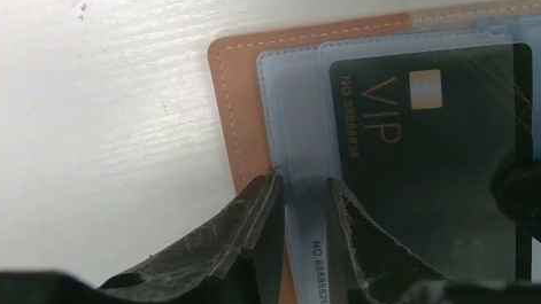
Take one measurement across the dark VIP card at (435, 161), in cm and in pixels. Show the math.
Actual size ~ 5.7 cm
Edges: (341, 161), (525, 161)
Size in the image = 525 - 341 = 184 px
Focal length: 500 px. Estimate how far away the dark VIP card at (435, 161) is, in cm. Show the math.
Distance from the camera = focal length * actual size / size in the image = 500 * 5.7 / 184 = 15.5 cm
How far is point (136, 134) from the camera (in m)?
0.153
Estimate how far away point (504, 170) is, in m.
0.154
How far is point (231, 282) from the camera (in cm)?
7.7
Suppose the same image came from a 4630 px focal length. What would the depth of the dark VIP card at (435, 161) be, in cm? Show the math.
Distance from the camera = focal length * actual size / size in the image = 4630 * 5.7 / 184 = 143.4 cm
